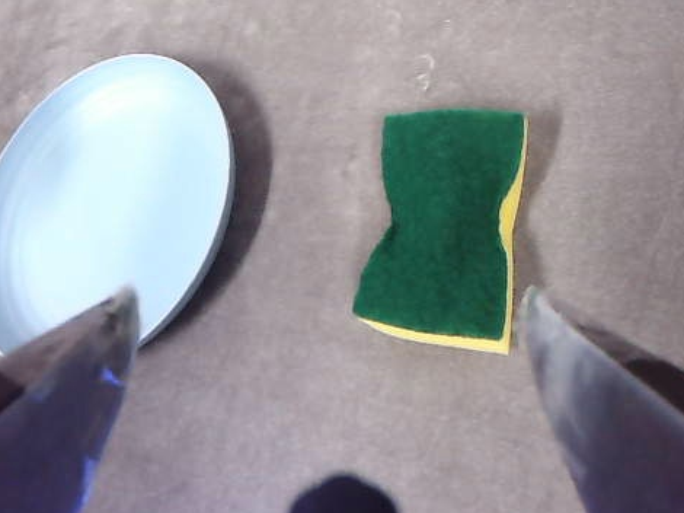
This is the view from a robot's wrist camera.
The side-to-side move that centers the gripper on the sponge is 1.9 in right.
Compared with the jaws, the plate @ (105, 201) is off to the left.
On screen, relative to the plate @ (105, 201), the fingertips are lower.
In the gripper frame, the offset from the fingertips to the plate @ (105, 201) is 5.7 in left, 3.6 in down and 10.6 in forward.
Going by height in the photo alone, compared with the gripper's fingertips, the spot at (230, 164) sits higher.
